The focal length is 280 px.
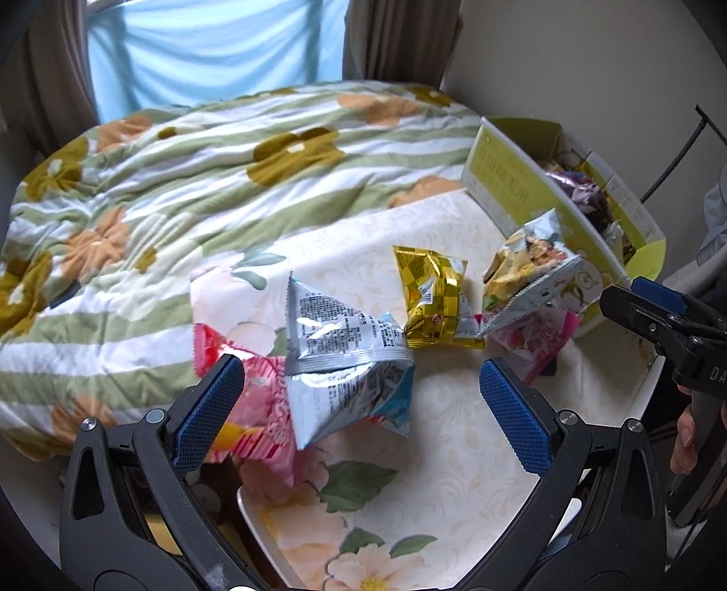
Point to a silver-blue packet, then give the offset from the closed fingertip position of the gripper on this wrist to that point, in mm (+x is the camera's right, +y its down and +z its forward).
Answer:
[346,359], offset (-11, 17, 42)

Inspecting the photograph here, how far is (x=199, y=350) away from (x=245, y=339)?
67mm

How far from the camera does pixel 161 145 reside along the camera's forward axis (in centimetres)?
61.5

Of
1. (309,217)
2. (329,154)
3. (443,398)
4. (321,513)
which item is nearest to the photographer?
(321,513)

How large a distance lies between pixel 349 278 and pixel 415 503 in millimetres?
237

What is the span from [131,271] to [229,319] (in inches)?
17.42

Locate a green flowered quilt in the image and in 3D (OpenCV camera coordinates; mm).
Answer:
[182,191], at (-468, -224, 589)

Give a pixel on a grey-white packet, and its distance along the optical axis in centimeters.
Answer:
[527, 264], 21.3 centimeters

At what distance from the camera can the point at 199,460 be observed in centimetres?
6.5

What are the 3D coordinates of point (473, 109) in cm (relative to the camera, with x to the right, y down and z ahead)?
(55.0, -85.0, 114.7)

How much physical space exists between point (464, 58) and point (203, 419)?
160.8 cm

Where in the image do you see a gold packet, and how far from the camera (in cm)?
(432, 296), 24.6 cm

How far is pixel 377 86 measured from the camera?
41.00 inches

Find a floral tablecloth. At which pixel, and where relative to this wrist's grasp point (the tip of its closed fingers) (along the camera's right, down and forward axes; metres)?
(445, 437), offset (0.076, 0.111, 0.091)

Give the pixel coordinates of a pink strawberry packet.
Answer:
(536, 337)

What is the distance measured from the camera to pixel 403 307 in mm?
289

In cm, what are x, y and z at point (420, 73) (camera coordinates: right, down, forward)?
(30.7, -111.6, 120.7)

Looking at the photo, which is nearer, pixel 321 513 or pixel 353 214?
pixel 321 513

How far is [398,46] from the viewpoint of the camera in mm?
1052

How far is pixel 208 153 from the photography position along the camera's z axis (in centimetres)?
64.0

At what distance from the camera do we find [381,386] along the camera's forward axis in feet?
0.594

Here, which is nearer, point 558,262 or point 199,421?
point 199,421

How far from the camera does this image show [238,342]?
0.245 m
